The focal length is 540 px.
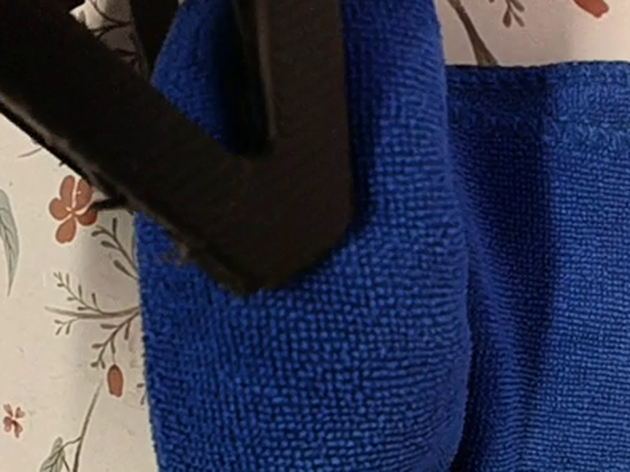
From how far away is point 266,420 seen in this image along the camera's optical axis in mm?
66

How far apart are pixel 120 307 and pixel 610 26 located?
13.6 centimetres

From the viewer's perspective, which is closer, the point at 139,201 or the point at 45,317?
the point at 139,201

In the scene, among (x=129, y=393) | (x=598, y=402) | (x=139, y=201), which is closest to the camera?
(x=139, y=201)

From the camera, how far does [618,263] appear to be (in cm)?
9.9

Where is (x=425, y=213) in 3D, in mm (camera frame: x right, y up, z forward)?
(14, 3, 68)

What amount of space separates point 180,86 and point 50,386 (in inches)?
4.37

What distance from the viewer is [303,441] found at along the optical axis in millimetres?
65

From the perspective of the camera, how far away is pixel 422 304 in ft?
0.22

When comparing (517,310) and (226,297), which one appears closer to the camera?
(226,297)

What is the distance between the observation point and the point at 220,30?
0.07 meters

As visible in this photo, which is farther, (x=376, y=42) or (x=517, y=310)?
(x=517, y=310)

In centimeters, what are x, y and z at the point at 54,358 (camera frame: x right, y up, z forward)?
(-7.2, -3.4, 13.7)

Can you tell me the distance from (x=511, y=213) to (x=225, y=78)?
69 mm

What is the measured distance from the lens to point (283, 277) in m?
0.06

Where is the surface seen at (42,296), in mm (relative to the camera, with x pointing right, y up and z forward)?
(-77, -17, 139)

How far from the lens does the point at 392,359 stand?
2.63 inches

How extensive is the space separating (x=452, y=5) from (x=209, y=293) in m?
0.09

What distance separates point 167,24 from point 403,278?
8.6 centimetres

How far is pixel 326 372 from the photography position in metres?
0.07

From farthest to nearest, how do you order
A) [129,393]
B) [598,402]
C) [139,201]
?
[129,393]
[598,402]
[139,201]

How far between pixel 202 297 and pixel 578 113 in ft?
0.27

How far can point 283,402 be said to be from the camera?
0.215ft
